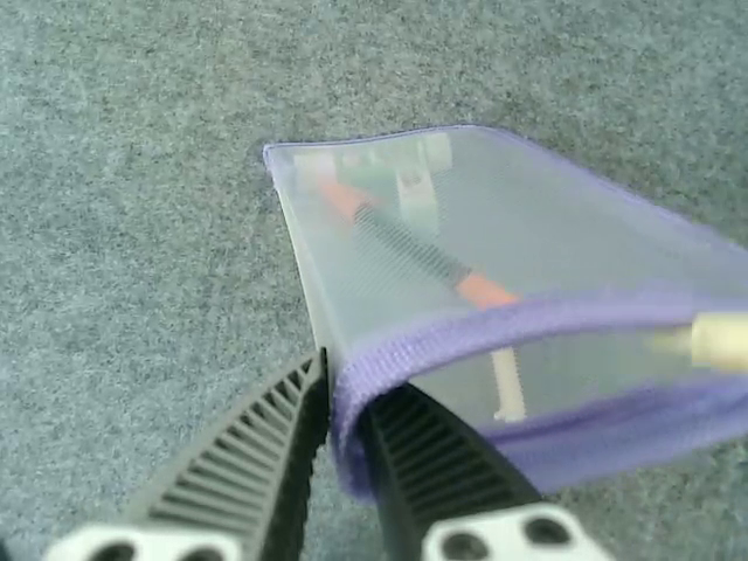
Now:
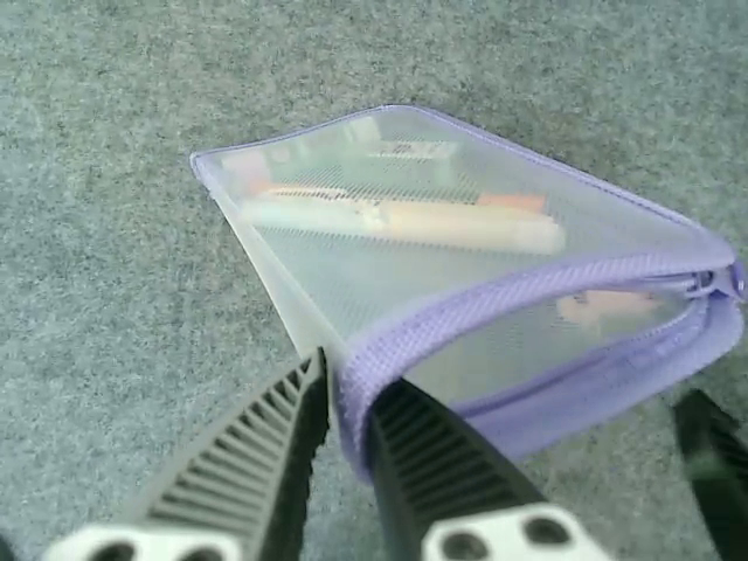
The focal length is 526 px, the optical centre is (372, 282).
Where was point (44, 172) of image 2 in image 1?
[85, 145]
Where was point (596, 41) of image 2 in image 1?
[645, 62]
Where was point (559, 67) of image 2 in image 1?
[606, 84]
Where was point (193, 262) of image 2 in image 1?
[225, 248]
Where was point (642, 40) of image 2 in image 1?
[691, 64]
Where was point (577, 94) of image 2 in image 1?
[622, 113]
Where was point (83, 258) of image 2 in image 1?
[117, 235]
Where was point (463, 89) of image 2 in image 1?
[508, 99]
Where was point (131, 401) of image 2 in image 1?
[152, 381]
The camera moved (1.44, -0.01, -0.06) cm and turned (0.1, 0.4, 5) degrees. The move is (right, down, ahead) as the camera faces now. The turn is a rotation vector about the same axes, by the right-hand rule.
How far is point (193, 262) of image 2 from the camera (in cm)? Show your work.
In image 1: (225, 248)
Lens distortion: small
Without the rotation = (225, 248) rotated by (-0.1, -0.4, -5) degrees = (219, 262)
Disparity in x = 219 − 193 = 26 px
Pixels from centre = 219 − 372 = -153 px
Depth = (focal length × move right − pixels from centre × move ahead) ÷ disparity = (526 × 1.44 − (-153) × (-0.06)) ÷ 26 = (757.44 − 9.18) ÷ 26 = 748.26 ÷ 26 = 28.8 cm
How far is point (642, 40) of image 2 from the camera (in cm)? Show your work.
In image 1: (691, 64)
Lens distortion: small
Without the rotation = (691, 64) rotated by (-0.1, -0.4, -5) degrees = (666, 39)
Disparity in x = 666 − 642 = 24 px
Pixels from centre = 666 − 372 = 294 px
Depth = (focal length × move right − pixels from centre × move ahead) ÷ disparity = (526 × 1.44 − 294 × (-0.06)) ÷ 24 = (757.44 − (-17.64)) ÷ 24 = 775.08 ÷ 24 = 32.3 cm
